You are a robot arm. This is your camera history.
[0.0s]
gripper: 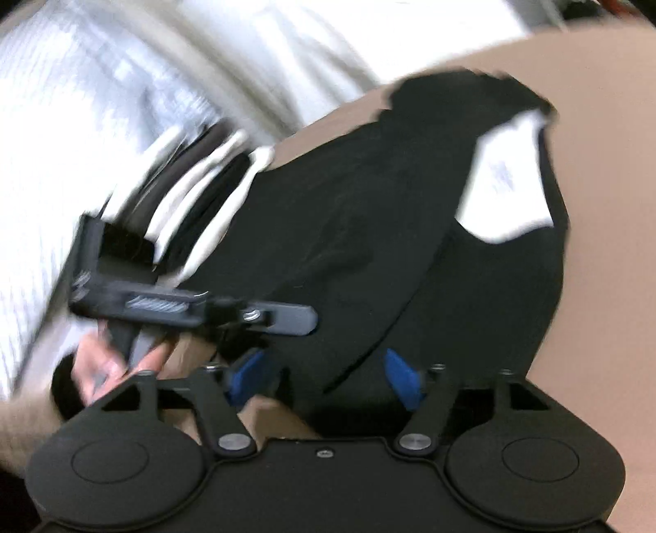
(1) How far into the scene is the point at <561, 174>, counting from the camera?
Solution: It's 0.15 m away.
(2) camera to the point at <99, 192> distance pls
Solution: Roughly 0.90 m from the viewpoint.
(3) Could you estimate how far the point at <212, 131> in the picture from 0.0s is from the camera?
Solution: It's roughly 0.60 m from the lens.
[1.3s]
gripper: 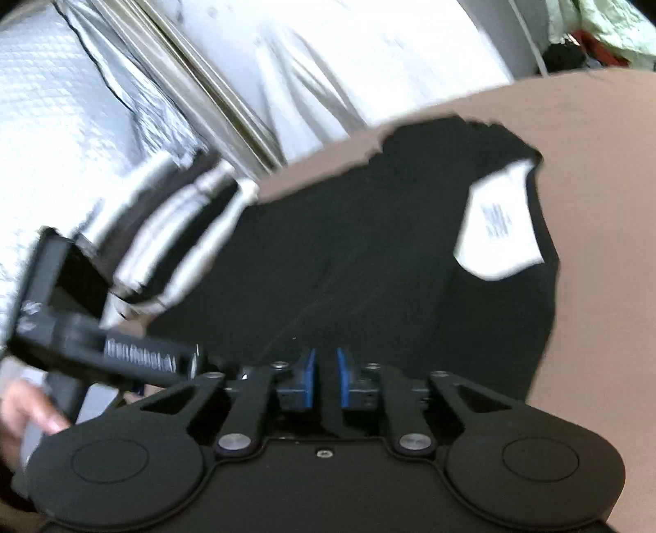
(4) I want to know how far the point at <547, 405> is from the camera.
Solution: I'd estimate 0.11 m.
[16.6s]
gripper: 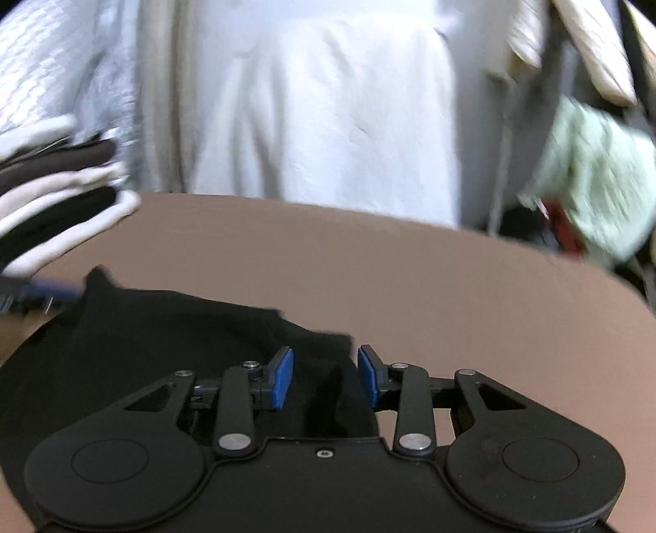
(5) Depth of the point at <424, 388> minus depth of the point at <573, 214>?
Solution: Approximately -0.56 m.
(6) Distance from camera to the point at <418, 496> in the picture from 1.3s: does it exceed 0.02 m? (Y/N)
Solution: Y
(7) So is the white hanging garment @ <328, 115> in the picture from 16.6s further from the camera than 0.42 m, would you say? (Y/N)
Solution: Y
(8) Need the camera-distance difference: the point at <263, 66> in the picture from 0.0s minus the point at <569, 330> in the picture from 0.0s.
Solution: Approximately 1.05 m.
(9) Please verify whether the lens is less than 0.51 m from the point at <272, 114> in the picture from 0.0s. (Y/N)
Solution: N
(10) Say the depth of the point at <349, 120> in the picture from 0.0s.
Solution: Maybe 0.56 m.
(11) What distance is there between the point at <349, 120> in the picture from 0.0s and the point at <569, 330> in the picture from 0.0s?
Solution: 0.58 m or so.
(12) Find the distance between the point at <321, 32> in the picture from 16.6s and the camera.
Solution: Maybe 0.60 m.
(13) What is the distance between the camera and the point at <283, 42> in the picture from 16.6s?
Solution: Looks like 0.63 m.
